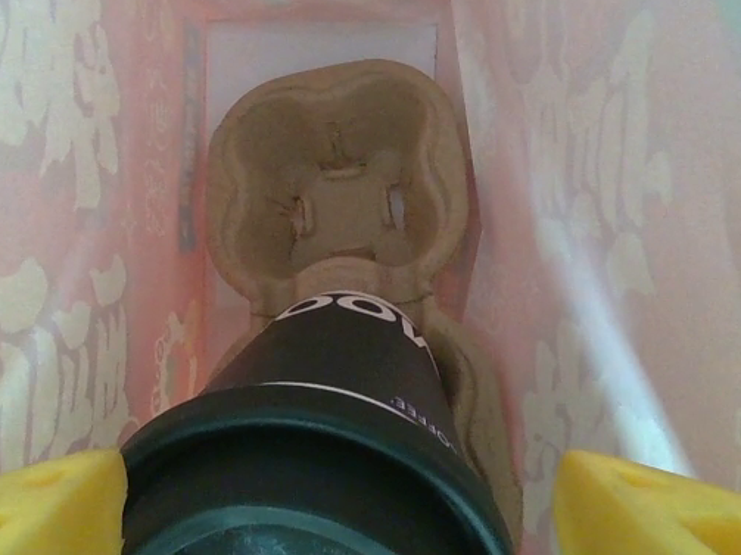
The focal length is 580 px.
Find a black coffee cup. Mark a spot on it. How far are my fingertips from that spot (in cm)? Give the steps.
Where the fingertips would meet: pixel (341, 478), depth ≈ 9.3 cm
Black coffee cup: pixel (305, 490), depth ≈ 8.1 cm
Forward = object depth − fingertip depth = 8.1 − 9.3 = -1.2 cm
Right of the fingertips ≈ -0.5 cm
Down from the fingertips ≈ -0.3 cm
Distance = √(forward² + right² + down²) = √((-1.2)² + (-0.5)² + (-0.3)²) = 1.3 cm
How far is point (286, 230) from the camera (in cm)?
25.2
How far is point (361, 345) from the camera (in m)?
0.131
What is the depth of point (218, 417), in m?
0.091
